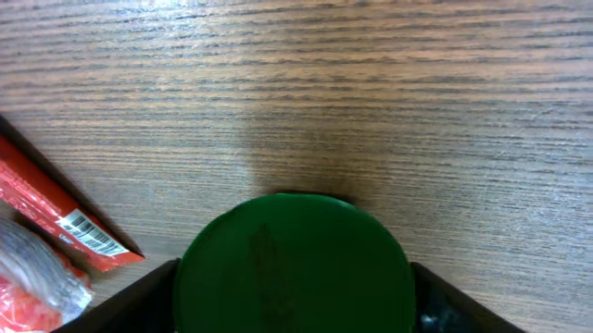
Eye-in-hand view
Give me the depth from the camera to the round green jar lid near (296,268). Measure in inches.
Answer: It's 3.2 inches away.
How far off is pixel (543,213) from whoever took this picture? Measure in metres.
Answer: Looks like 0.098 metres.
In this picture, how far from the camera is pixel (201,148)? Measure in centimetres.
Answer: That's 11.1 centimetres.
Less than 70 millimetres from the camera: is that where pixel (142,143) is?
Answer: No
